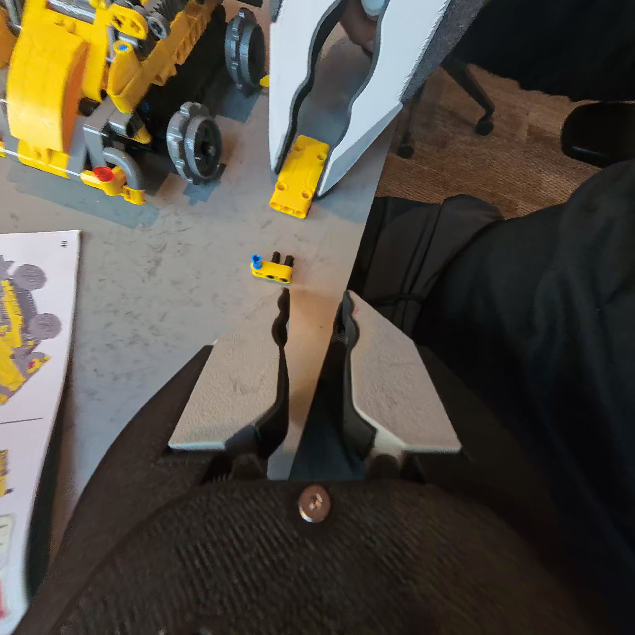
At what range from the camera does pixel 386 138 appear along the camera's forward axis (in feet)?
0.650

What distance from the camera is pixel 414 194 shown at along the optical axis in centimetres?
102.6

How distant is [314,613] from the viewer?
3.8cm

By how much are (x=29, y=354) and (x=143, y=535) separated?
0.145m

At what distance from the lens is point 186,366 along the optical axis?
0.085 m

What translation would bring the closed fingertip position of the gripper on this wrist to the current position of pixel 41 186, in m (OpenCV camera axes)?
(-0.164, -0.063, 0.006)

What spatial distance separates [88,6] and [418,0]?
0.154m

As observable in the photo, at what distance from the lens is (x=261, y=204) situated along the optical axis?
172 mm

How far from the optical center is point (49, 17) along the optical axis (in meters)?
0.125

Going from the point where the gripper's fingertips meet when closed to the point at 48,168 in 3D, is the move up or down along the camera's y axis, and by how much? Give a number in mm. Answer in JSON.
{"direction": "up", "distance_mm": 60}

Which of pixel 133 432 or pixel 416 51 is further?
pixel 416 51

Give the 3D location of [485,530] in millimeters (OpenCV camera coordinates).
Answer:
(30, 37, 47)

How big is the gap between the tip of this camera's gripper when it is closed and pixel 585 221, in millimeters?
175

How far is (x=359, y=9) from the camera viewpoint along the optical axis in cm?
15.6

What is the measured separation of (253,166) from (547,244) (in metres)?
0.210

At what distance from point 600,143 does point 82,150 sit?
1.483ft

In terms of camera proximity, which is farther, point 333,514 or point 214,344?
point 214,344

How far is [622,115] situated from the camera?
28.5 centimetres

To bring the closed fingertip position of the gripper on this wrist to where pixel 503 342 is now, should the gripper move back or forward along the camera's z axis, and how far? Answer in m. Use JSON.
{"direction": "forward", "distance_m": 0.038}

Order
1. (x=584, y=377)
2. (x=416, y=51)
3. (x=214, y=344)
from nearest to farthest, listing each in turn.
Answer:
(x=214, y=344), (x=416, y=51), (x=584, y=377)

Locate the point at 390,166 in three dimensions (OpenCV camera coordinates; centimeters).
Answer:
(28.5, -59.4, 104.5)

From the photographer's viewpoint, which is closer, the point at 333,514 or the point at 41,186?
the point at 333,514

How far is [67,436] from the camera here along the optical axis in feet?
0.420

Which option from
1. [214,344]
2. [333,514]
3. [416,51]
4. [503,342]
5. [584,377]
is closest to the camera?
[333,514]

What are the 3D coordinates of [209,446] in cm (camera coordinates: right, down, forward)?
(-2.6, 3.1, 6.3)

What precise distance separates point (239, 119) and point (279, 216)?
0.082 metres

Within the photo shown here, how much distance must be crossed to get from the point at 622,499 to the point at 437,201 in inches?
43.18
